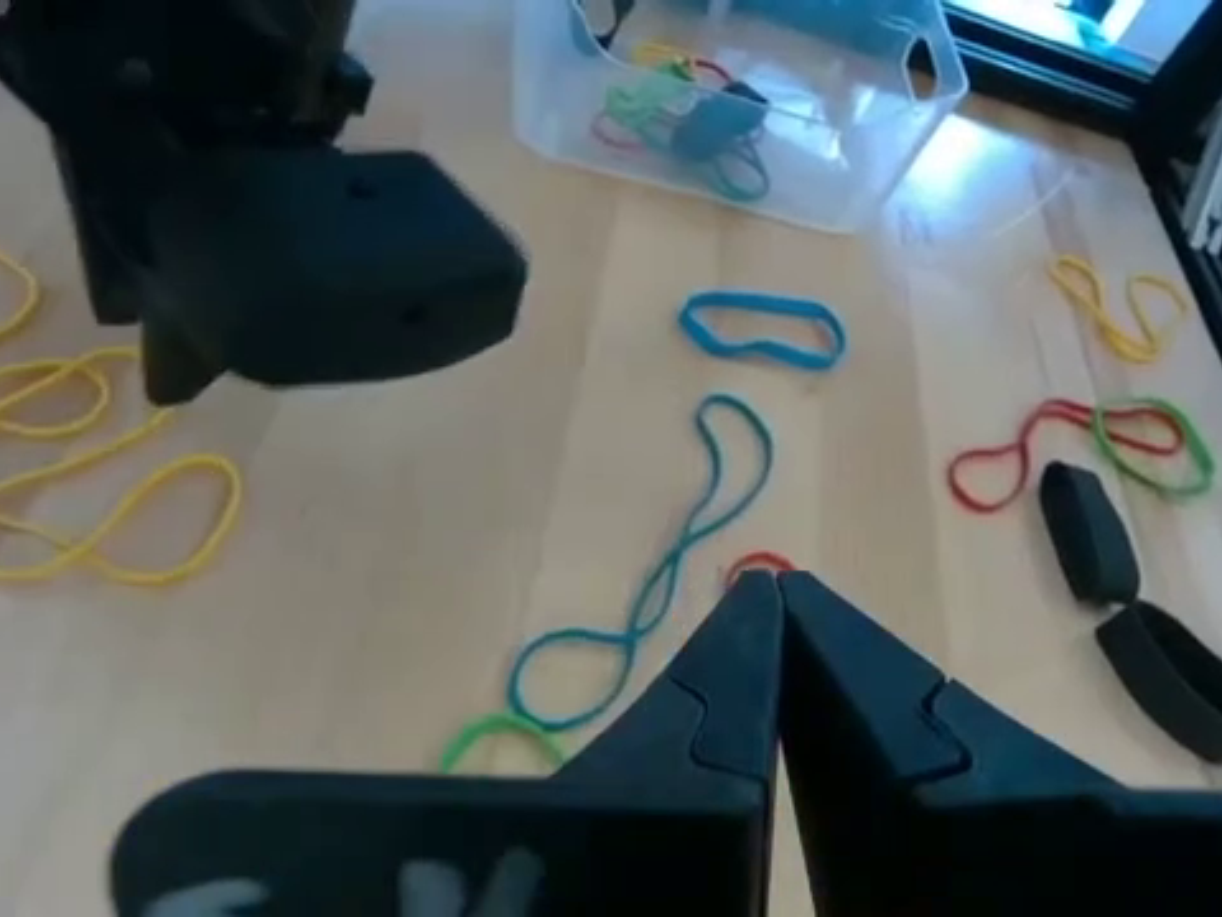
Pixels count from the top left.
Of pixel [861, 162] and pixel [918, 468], pixel [861, 162] is higher.
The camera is 23 cm above the work surface.
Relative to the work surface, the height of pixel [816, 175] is 3 cm.
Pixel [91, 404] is 0 cm above the work surface.
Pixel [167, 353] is 5 cm above the work surface.
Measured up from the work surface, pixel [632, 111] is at 3 cm.
